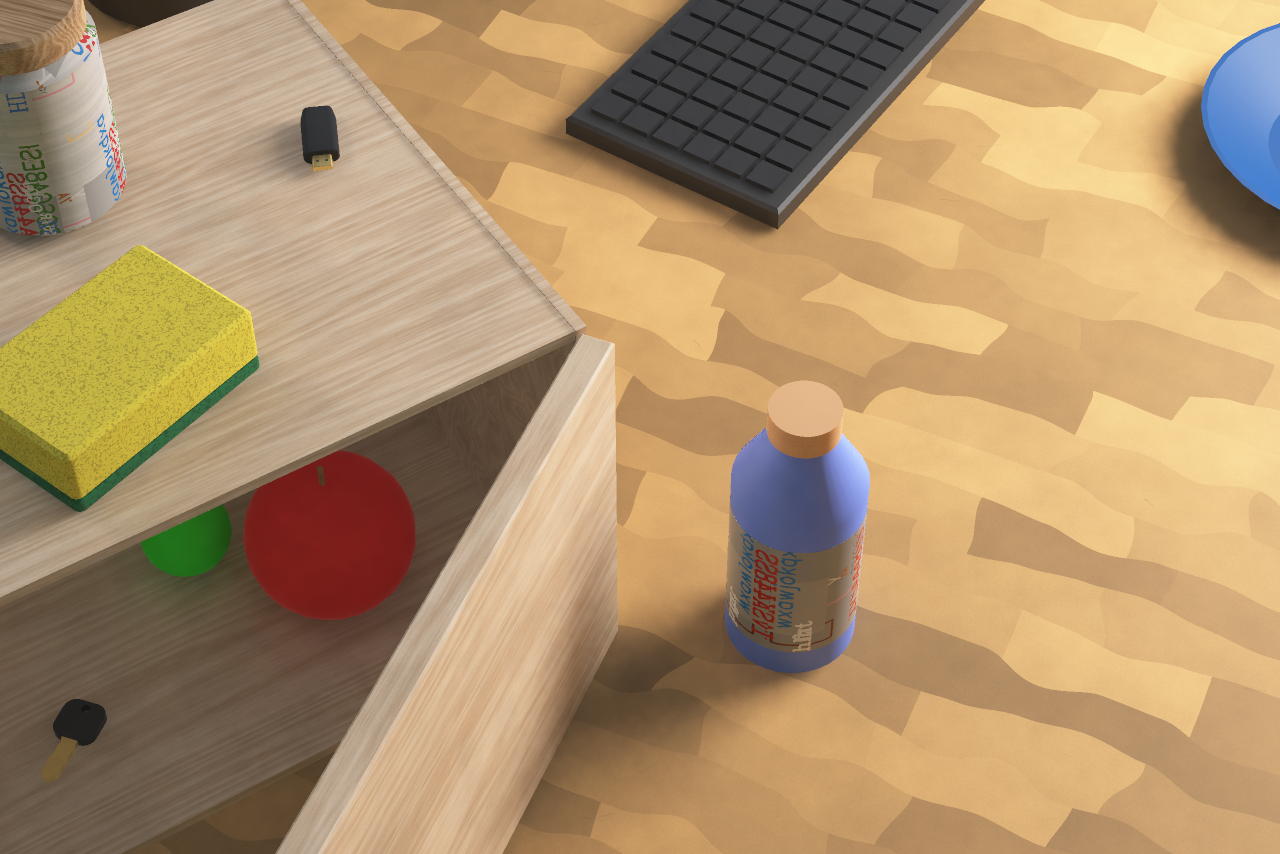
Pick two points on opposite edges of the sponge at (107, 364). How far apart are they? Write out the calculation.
Real span ≈ 6.6 cm
Opposite edges: (58, 304), (170, 440)
Span in pixels = √((170 − 58)² + (440 − 304)²) = 176 px
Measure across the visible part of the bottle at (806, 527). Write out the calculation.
Real span ≈ 5.5 cm
Opposite edges: (729, 522), (864, 531)
Span in pixels = √((864 − 729)² + (531 − 522)²) = 135 px
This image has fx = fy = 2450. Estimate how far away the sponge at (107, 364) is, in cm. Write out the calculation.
Depth = focal length × real span / span in pixels = 2450 × 6.6 / 176 = 91.9 cm
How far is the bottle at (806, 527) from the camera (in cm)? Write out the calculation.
Depth = focal length × real span / span in pixels = 2450 × 5.5 / 135 = 99.8 cm
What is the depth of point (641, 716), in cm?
103.9
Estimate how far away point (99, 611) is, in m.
1.070
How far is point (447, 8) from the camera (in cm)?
135.3
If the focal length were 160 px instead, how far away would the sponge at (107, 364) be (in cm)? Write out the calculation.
Depth = focal length × real span / span in pixels = 160 × 6.6 / 176 = 6.0 cm
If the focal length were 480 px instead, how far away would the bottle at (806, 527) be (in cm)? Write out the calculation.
Depth = focal length × real span / span in pixels = 480 × 5.5 / 135 = 19.6 cm
